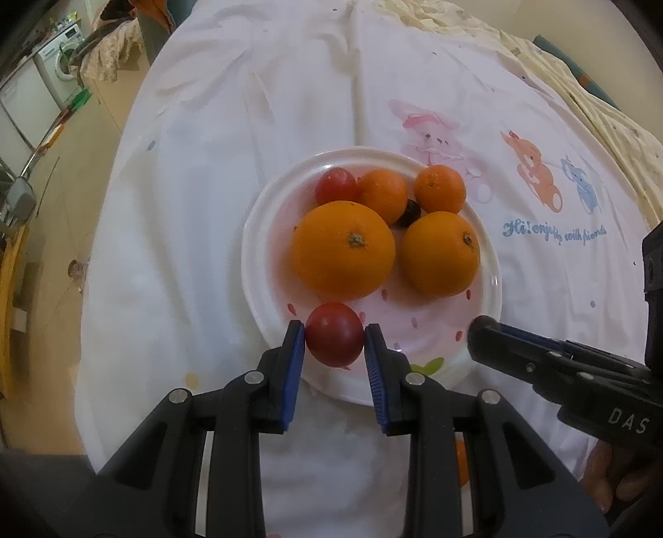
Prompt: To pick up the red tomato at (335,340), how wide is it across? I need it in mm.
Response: Somewhere near 32 millimeters.

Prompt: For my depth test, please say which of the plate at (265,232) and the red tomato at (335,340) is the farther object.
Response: My answer is the plate.

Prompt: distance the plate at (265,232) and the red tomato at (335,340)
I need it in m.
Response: About 0.086 meters apart.

